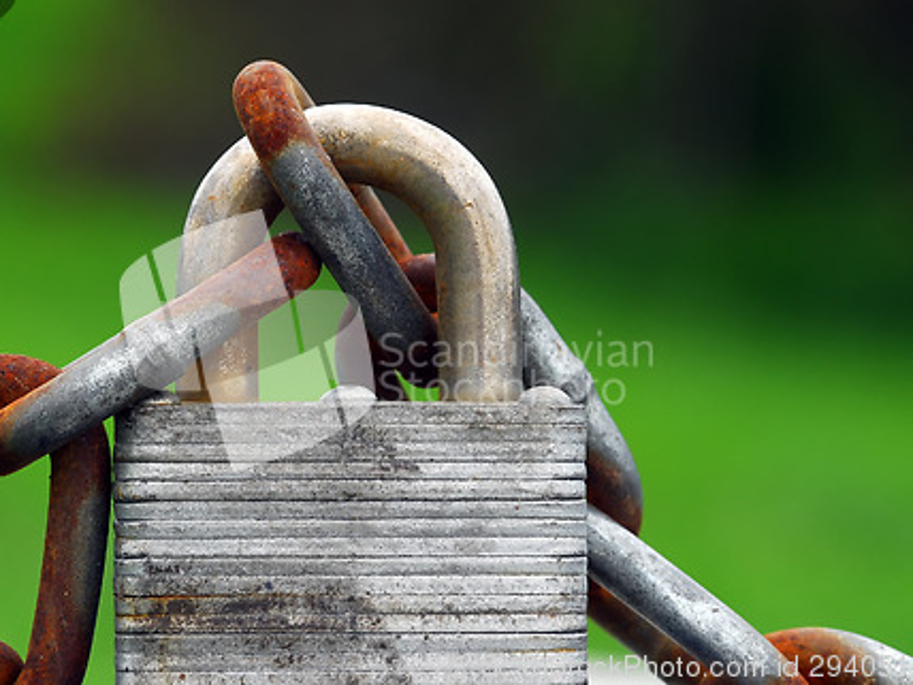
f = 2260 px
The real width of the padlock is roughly 1.6 inches.
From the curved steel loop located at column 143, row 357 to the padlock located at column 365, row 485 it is 0.9 inches.
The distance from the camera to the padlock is 7.7 inches.
